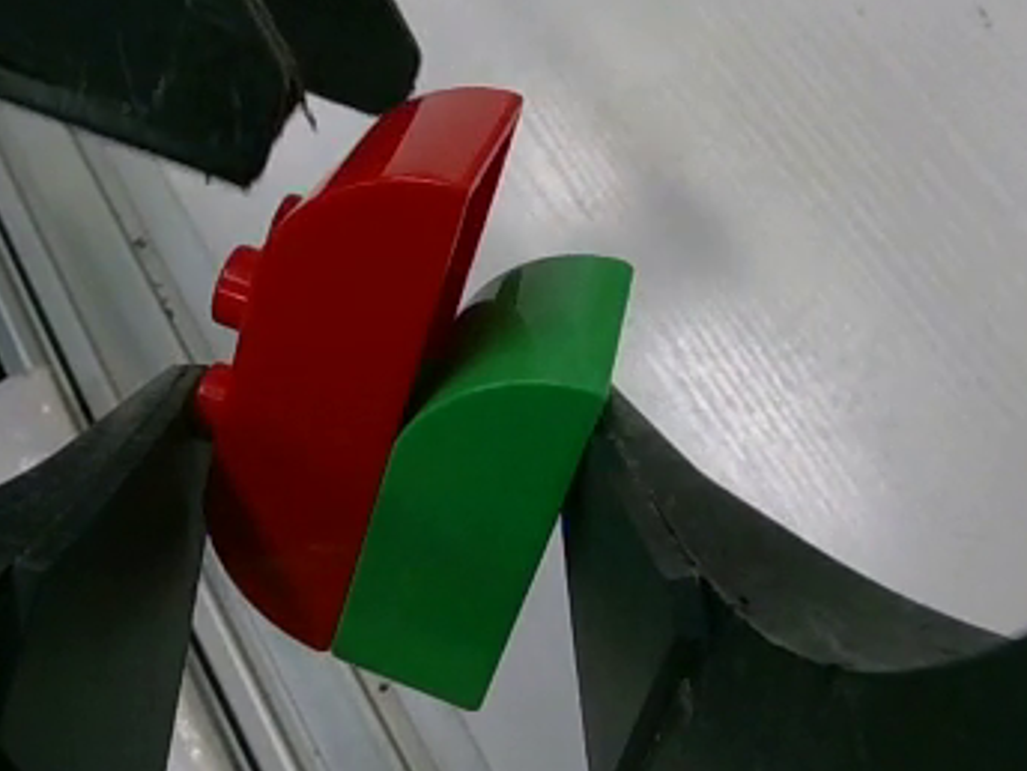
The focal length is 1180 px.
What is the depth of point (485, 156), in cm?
11.9
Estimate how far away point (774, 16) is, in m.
0.36
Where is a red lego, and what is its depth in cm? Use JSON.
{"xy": [347, 363], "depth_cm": 12.2}
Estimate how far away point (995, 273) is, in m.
0.32
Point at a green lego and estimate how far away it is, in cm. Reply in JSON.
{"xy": [479, 482], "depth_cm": 12.5}
